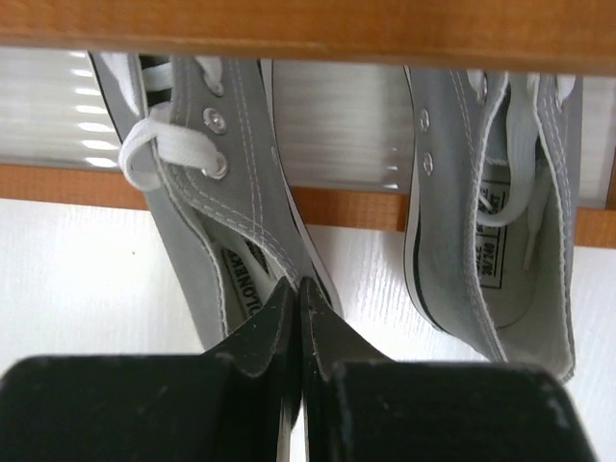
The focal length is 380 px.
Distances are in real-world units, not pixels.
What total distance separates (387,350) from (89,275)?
19.1 cm

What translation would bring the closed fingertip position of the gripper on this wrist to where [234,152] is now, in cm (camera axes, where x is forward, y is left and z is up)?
(-2.3, 2.1, 4.7)

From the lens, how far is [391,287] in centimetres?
22.2

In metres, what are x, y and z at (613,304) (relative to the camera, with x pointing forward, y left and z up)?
(0.213, -0.175, -0.040)

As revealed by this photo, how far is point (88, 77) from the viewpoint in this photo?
221 mm

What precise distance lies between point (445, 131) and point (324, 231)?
0.324ft

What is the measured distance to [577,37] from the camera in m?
0.061

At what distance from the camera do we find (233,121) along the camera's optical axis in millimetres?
128

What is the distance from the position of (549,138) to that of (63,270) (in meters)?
0.267

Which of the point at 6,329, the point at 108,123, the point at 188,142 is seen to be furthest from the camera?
the point at 6,329

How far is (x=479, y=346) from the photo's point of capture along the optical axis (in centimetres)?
13.5

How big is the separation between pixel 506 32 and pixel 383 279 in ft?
0.562

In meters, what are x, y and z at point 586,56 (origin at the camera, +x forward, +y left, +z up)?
(0.062, -0.046, 0.030)

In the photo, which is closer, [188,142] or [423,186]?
[188,142]

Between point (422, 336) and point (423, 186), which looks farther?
point (422, 336)

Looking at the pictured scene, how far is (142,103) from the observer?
12.6cm

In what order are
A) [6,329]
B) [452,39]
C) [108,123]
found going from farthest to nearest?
[6,329]
[108,123]
[452,39]

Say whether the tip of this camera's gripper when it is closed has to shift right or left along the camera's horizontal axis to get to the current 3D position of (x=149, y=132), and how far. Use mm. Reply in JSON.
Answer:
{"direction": "left", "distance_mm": 44}

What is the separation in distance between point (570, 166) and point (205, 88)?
0.417ft

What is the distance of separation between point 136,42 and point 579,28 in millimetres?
75

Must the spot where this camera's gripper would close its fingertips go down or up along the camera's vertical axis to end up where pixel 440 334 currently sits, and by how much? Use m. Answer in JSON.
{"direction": "down", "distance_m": 0.039}

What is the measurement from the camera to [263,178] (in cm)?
13.4

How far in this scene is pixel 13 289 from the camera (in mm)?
241

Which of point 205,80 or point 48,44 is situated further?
point 205,80

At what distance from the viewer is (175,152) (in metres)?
0.113

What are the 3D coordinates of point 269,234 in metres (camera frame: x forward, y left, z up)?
(0.129, 0.013, 0.000)

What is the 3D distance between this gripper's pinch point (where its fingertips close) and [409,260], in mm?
59
